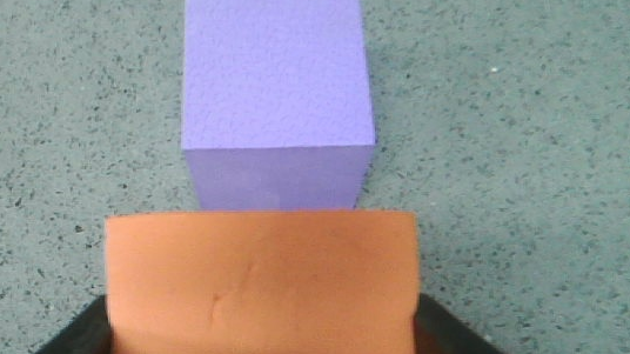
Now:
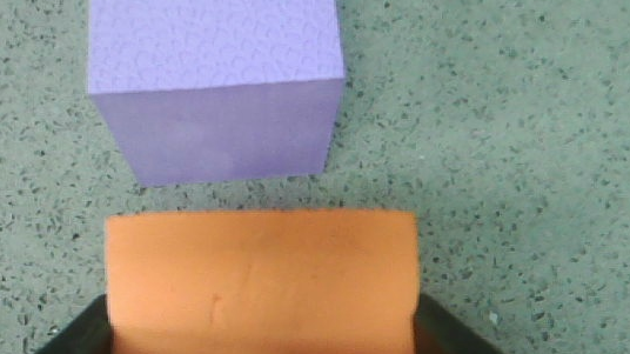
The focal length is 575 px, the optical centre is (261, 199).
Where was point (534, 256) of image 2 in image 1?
[523, 290]
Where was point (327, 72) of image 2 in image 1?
[362, 140]
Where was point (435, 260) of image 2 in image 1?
[442, 289]
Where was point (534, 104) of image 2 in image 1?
[528, 164]
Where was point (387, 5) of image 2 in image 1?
[408, 76]
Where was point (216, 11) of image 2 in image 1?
[279, 89]
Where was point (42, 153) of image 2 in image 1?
[125, 186]
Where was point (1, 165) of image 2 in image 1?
[91, 194]
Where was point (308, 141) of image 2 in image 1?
[342, 188]
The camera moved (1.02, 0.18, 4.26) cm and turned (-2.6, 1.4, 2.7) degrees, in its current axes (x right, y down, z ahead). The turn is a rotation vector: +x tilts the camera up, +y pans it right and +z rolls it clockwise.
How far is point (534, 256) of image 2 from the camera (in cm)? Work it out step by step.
Match in image 1: (523, 290)
Lens distortion: small
Without the rotation = (523, 290) rotated by (2.6, -1.4, -2.7) degrees = (508, 251)
Shift in x = 508 - 534 = -26 px
Pixels from centre = 508 - 261 = 247 px
Depth = (focal length * move right - pixels from centre * move ahead) / shift = (575 * 1.02 - 247 * 4.26) / (-26) = (586.5 - 1052.22) / (-26) = -465.72 / (-26) = 17.9 cm
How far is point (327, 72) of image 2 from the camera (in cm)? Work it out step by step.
Match in image 1: (362, 140)
Lens distortion: small
Without the rotation = (362, 140) rotated by (2.6, -1.4, -2.7) degrees = (345, 109)
Shift in y = 109 - 72 = 37 px
Pixels from centre = 109 - 199 = -90 px
Depth = (focal length * move down - pixels from centre * move ahead) / shift = (575 * 0.18 - (-90) * 4.26) / 37 = (103.5 - (-383.4)) / 37 = 486.9 / 37 = 13.2 cm
